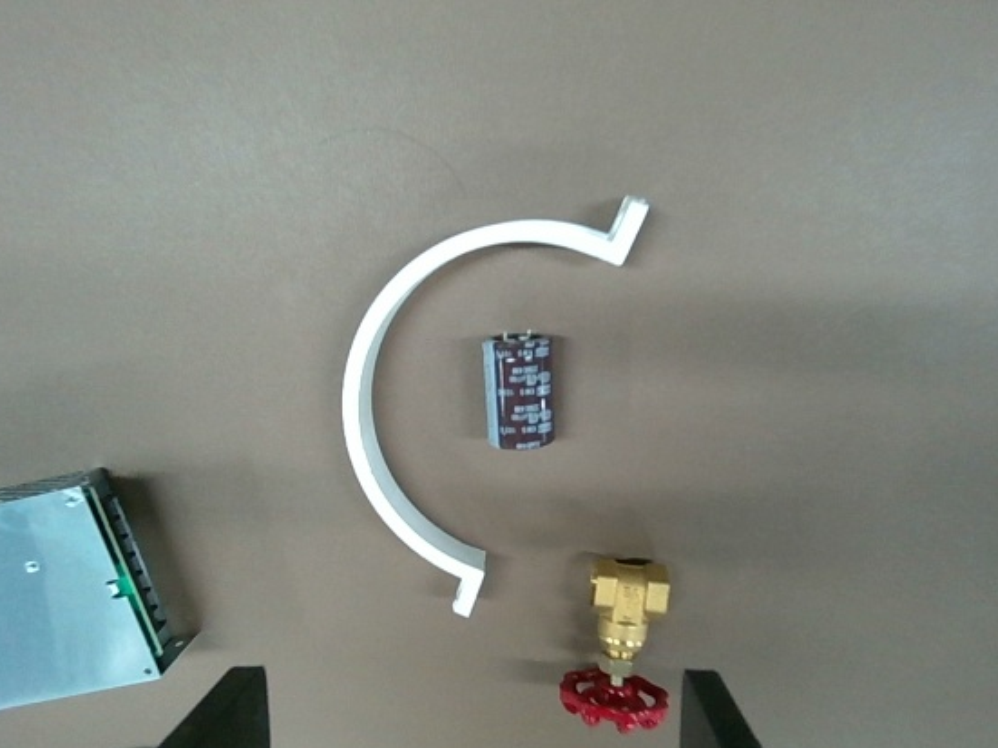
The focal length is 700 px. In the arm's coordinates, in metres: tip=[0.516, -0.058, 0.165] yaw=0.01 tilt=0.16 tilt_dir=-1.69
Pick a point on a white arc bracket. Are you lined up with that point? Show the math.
White arc bracket: pixel (361, 430)
Going straight down, the gripper lands at: (503, 485)
Gap right in the picture ≈ -0.060 m
Gap up in the picture ≈ 0.033 m
Picture right, in the arm's axes = (cos(yaw), sin(yaw)) = (cos(0.01), sin(0.01)) = (1.000, 0.010)
Picture up, in the arm's axes = (-sin(yaw), cos(yaw)) = (-0.010, 1.000)
Move = gap right · picture right + gap up · picture up = -0.060 · (1.000, 0.010) + 0.033 · (-0.010, 1.000) = (-0.060, 0.032) m
Target = tip + move = (0.516, -0.058) + (-0.060, 0.032) = (0.456, -0.026) m
Length of the move = √((-0.060)² + 0.032²) = 0.068 m
Lined up (within 0.02 m)? 0.068 ≥ 0.02, so no
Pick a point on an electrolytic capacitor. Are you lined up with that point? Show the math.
Electrolytic capacitor: pixel (522, 392)
Going straight down, the gripper lands at: (503, 485)
Gap right in the picture ≈ 0.010 m
Gap up in the picture ≈ 0.050 m
Picture right, in the arm's axes = (cos(yaw), sin(yaw)) = (cos(0.01), sin(0.01)) = (1.000, 0.010)
Picture up, in the arm's axes = (-sin(yaw), cos(yaw)) = (-0.010, 1.000)
Move = gap right · picture right + gap up · picture up = 0.010 · (1.000, 0.010) + 0.050 · (-0.010, 1.000) = (0.009, 0.050) m
Target = tip + move = (0.516, -0.058) + (0.009, 0.050) = (0.525, -0.008) m
Length of the move = √(0.009² + 0.050²) = 0.051 m
Lined up (within 0.02 m)? 0.051 ≥ 0.02, so no
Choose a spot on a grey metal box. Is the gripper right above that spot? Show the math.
Grey metal box: pixel (42, 587)
Going straight down, the gripper lands at: (503, 485)
Gap right in the picture ≈ -0.206 m
Gap up in the picture ≈ -0.035 m
Picture right, in the arm's axes = (cos(yaw), sin(yaw)) = (cos(0.01), sin(0.01)) = (1.000, 0.010)
Picture up, in the arm's axes = (-sin(yaw), cos(yaw)) = (-0.010, 1.000)
Move = gap right · picture right + gap up · picture up = -0.206 · (1.000, 0.010) + (-0.035) · (-0.010, 1.000) = (-0.206, -0.037) m
Target = tip + move = (0.516, -0.058) + (-0.206, -0.037) = (0.310, -0.095) m
Length of the move = √((-0.206)² + (-0.037)²) = 0.209 m
Lined up (within 0.02 m)? 0.209 ≥ 0.02, so no
